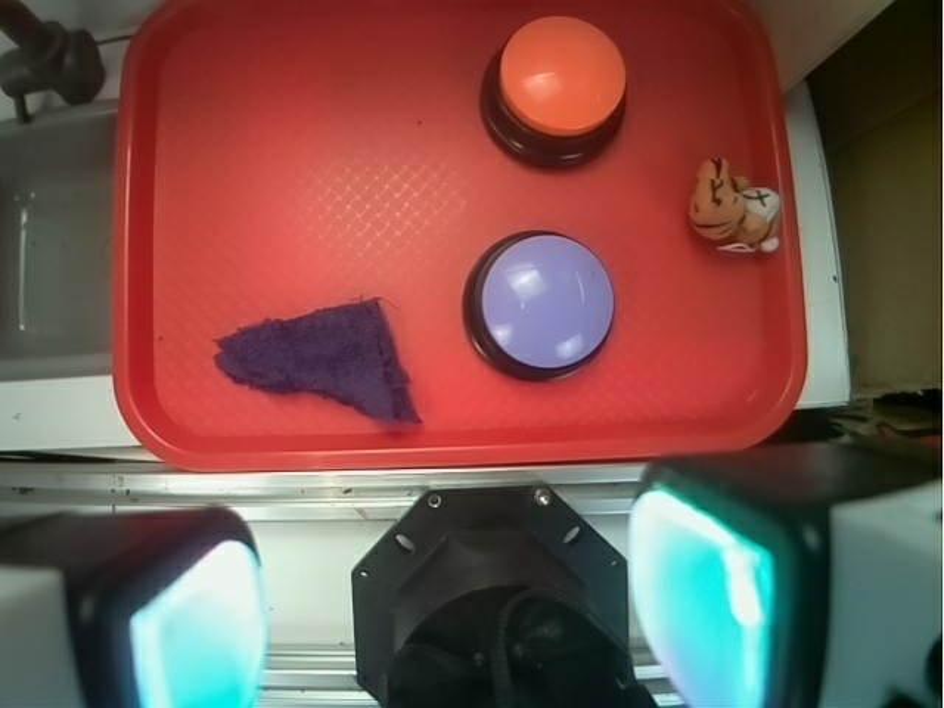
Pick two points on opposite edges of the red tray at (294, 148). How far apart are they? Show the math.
Actual size ≈ 41.4 cm
Edges: (114, 236), (797, 236)
Size in the image = 797 - 114 = 683 px
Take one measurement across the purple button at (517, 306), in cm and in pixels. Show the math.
Actual size ≈ 8.2 cm
Edges: (463, 306), (614, 306)
Size in the image = 614 - 463 = 151 px
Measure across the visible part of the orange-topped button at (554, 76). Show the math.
Actual size ≈ 7.0 cm
Edges: (499, 76), (626, 76)
Size in the image = 626 - 499 = 127 px
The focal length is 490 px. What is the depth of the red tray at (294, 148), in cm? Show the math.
Distance = focal length × actual size / size in the image = 490 × 41.4 / 683 = 29.7 cm
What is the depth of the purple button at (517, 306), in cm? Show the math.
Distance = focal length × actual size / size in the image = 490 × 8.2 / 151 = 26.6 cm
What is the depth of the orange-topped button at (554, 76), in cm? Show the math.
Distance = focal length × actual size / size in the image = 490 × 7.0 / 127 = 27.0 cm
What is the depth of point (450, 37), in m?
0.297
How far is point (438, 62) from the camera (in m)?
0.296
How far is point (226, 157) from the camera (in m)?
0.289
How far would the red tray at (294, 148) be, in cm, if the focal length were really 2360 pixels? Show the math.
Distance = focal length × actual size / size in the image = 2360 × 41.4 / 683 = 143.1 cm
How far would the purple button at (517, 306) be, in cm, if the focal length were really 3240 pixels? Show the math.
Distance = focal length × actual size / size in the image = 3240 × 8.2 / 151 = 175.9 cm
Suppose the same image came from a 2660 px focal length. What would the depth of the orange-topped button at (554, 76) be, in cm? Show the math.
Distance = focal length × actual size / size in the image = 2660 × 7.0 / 127 = 146.6 cm
